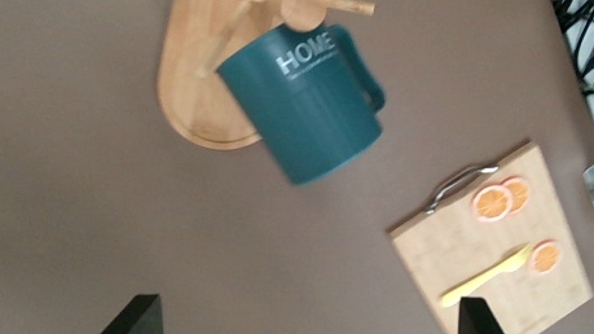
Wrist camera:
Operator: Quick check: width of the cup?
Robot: 3.4 inches
